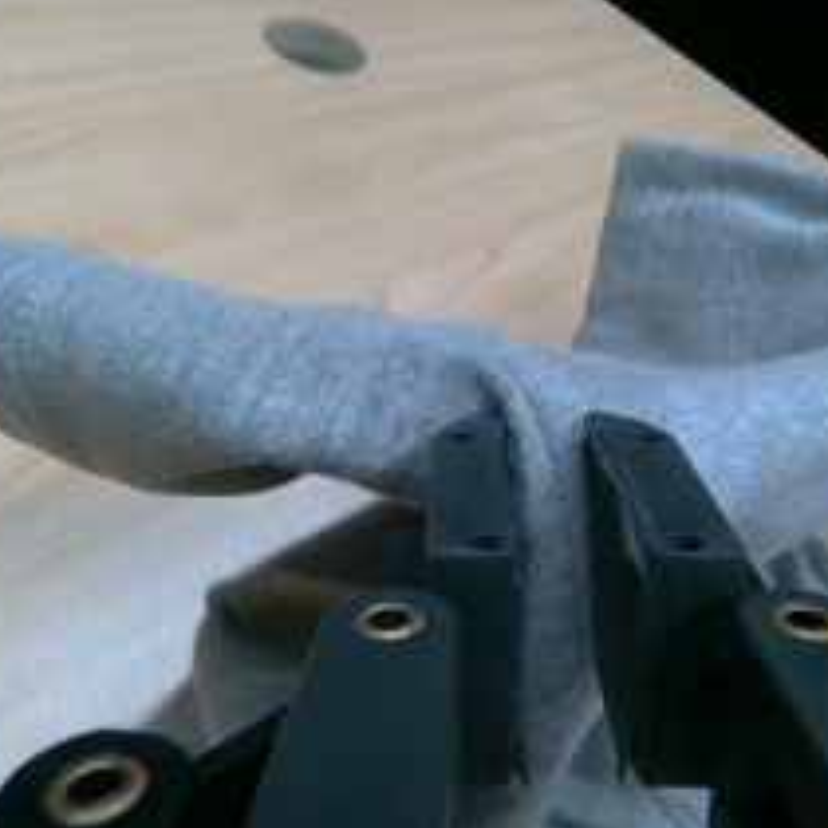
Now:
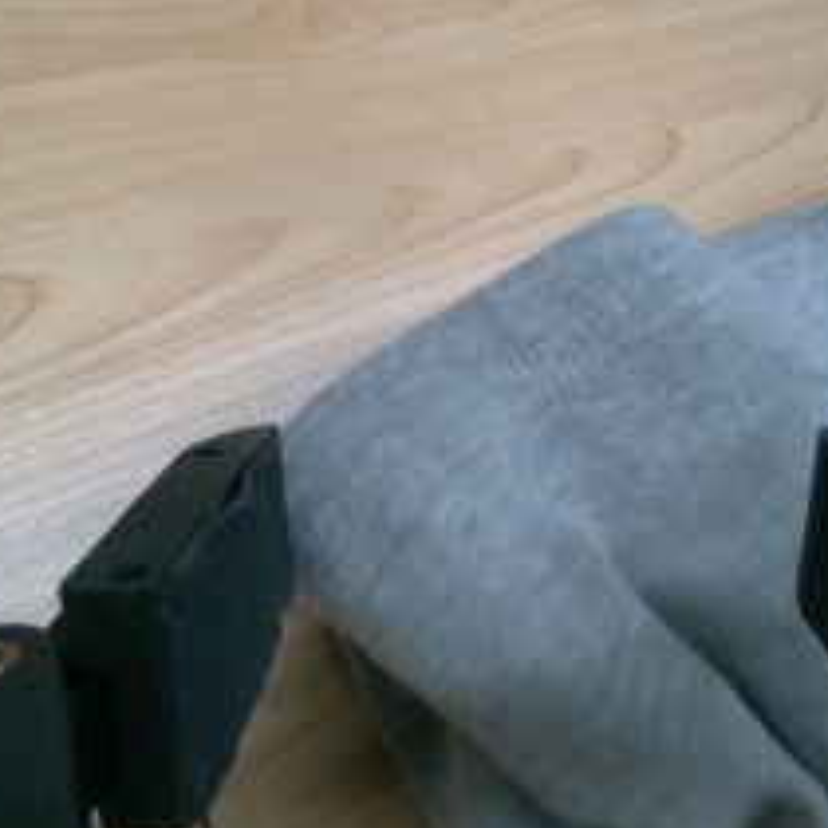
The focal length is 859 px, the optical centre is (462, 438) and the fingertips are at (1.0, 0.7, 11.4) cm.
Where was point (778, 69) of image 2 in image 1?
[460, 229]
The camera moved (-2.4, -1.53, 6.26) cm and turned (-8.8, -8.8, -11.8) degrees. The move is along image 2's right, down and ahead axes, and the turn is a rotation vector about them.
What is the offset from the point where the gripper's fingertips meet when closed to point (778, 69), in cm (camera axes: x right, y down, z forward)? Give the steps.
Match in image 1: (460, 229)
Lens distortion: small
Without the rotation = (460, 229) rotated by (8.8, 8.8, 11.8) degrees = (656, 97)
Shift in x = 656 - 778 = -122 px
Pixels from centre = 656 - 462 = 194 px
Depth = (focal length · move right - pixels from centre · move ahead) / shift = (859 · (-2.4) - 194 · 6.26) / (-122) = (-2061.6 - 1214.44) / (-122) = -3276.04 / (-122) = 26.9 cm
Right of the camera ≈ 10.0 cm
Down from the camera ≈ -11.6 cm
From the fingertips = (right, down, depth) - fingertips = (10.0, -11.6, 26.9) - (1.0, 0.7, 11.4) = (9.0, -12.3, 15.5) cm
Between the fingers? no
